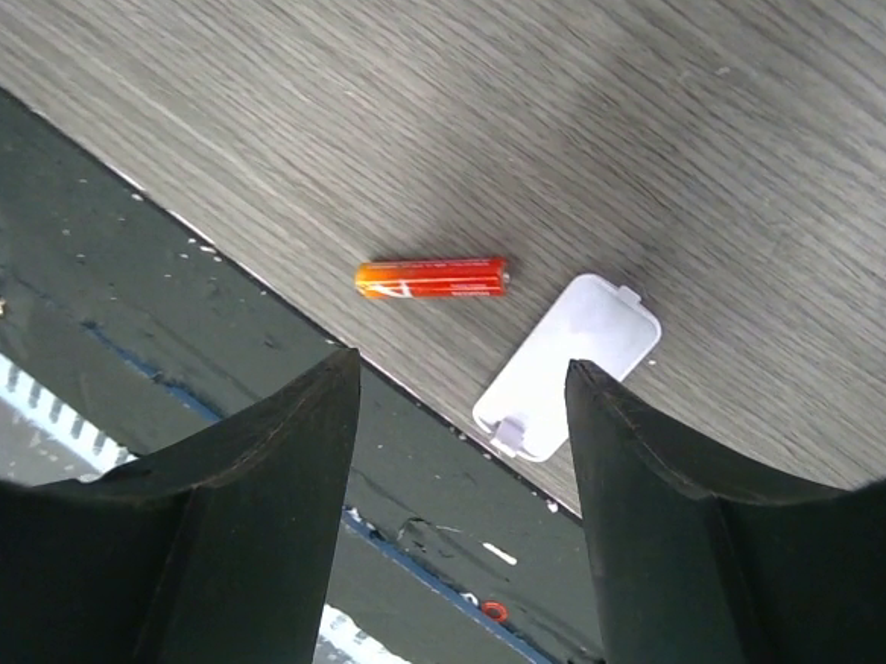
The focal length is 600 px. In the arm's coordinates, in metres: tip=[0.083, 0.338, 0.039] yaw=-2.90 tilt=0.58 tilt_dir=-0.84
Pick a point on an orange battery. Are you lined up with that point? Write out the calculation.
Orange battery: at (441, 277)
Going straight down, the gripper lands at: (489, 329)
Gap right in the picture ≈ -0.011 m
Gap up in the picture ≈ 0.018 m
Picture right, in the arm's axes = (cos(yaw), sin(yaw)) = (cos(-2.90), sin(-2.90)) = (-0.971, -0.239)
Picture up, in the arm's axes = (-sin(yaw), cos(yaw)) = (0.239, -0.971)
Move = gap right × picture right + gap up × picture up = -0.011 × (-0.971, -0.239) + 0.018 × (0.239, -0.971) = (0.015, -0.015) m
Target = tip + move = (0.083, 0.338) + (0.015, -0.015) = (0.098, 0.323) m
Distance to move = √(0.015² + (-0.015)²) = 0.021 m
Lined up (within 0.02 m)? 0.021 ≥ 0.02, so no
